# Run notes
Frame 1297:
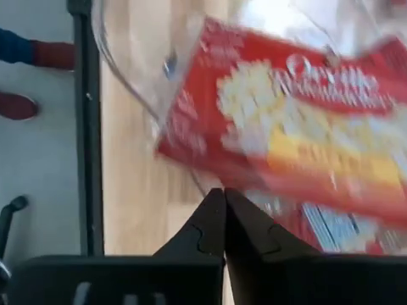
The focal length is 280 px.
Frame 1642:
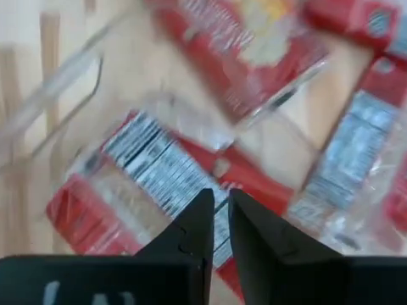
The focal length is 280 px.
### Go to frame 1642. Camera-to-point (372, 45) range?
25.0 cm.

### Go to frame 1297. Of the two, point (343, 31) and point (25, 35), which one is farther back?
Point (25, 35).

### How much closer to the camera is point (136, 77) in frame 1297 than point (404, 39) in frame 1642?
3.4 cm.

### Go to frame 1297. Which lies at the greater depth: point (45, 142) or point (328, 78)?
Point (45, 142).

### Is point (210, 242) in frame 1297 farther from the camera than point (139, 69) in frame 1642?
No.

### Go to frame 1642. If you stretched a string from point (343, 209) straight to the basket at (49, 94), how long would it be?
26.4 cm.

